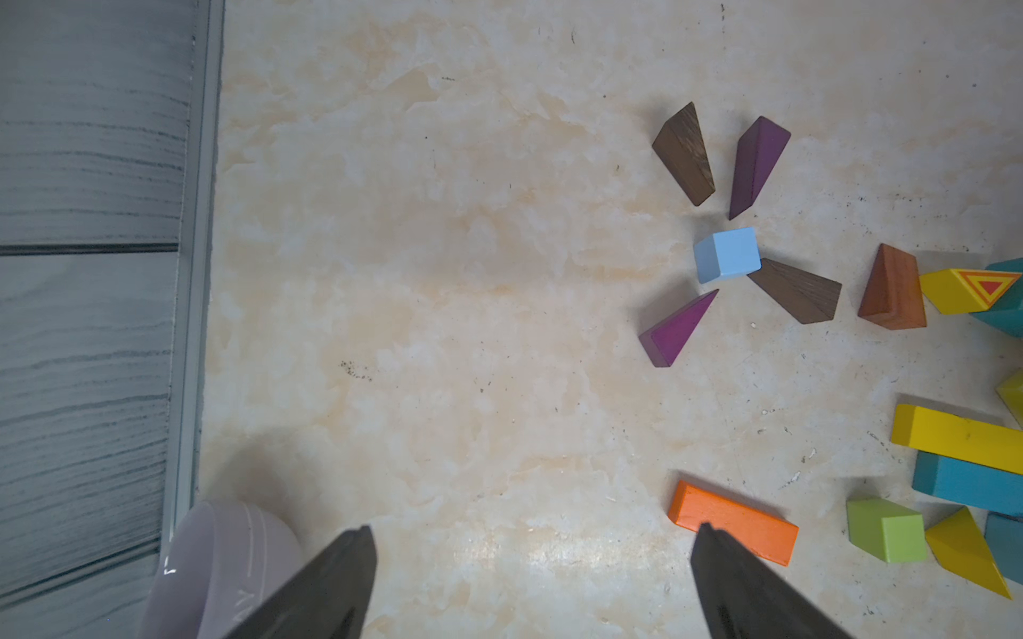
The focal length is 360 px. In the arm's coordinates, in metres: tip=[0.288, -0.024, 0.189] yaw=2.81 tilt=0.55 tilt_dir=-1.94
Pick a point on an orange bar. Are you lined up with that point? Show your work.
Orange bar: pixel (765, 533)
Going straight down, the gripper lands at: (517, 428)
Offset right in the picture ≈ 0.179 m
Offset up in the picture ≈ -0.067 m
Picture right, in the arm's axes = (cos(yaw), sin(yaw)) = (cos(2.81), sin(2.81)) = (-0.946, 0.326)
Picture up, in the arm's axes = (-sin(yaw), cos(yaw)) = (-0.326, -0.946)
Move = offset right · picture right + offset up · picture up = 0.179 · (-0.946, 0.326) + (-0.067) · (-0.326, -0.946) = (-0.147, 0.122) m
Target = tip + move = (0.288, -0.024) + (-0.147, 0.122) = (0.141, 0.098) m
Length of the move = √((-0.147)² + 0.122²) = 0.191 m
Lined up (within 0.02 m)? 0.191 ≥ 0.02, so no
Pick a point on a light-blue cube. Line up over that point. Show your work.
Light-blue cube: pixel (726, 254)
Going straight down, the gripper lands at: (517, 428)
Offset right in the picture ≈ 0.147 m
Offset up in the picture ≈ 0.119 m
Picture right, in the arm's axes = (cos(yaw), sin(yaw)) = (cos(2.81), sin(2.81)) = (-0.946, 0.326)
Picture up, in the arm's axes = (-sin(yaw), cos(yaw)) = (-0.326, -0.946)
Move = offset right · picture right + offset up · picture up = 0.147 · (-0.946, 0.326) + 0.119 · (-0.326, -0.946) = (-0.178, -0.065) m
Target = tip + move = (0.288, -0.024) + (-0.178, -0.065) = (0.110, -0.089) m
Length of the move = √((-0.178)² + (-0.065)²) = 0.189 m
Lined up already (within 0.02 m)? 0.189 ≥ 0.02, so no
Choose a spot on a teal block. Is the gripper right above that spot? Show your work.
Teal block: pixel (946, 477)
Going straight down, the gripper lands at: (517, 428)
Offset right in the picture ≈ 0.314 m
Offset up in the picture ≈ -0.030 m
Picture right, in the arm's axes = (cos(yaw), sin(yaw)) = (cos(2.81), sin(2.81)) = (-0.946, 0.326)
Picture up, in the arm's axes = (-sin(yaw), cos(yaw)) = (-0.326, -0.946)
Move = offset right · picture right + offset up · picture up = 0.314 · (-0.946, 0.326) + (-0.030) · (-0.326, -0.946) = (-0.287, 0.131) m
Target = tip + move = (0.288, -0.024) + (-0.287, 0.131) = (0.001, 0.107) m
Length of the move = √((-0.287)² + 0.131²) = 0.315 m
Lined up (within 0.02 m)? 0.315 ≥ 0.02, so no
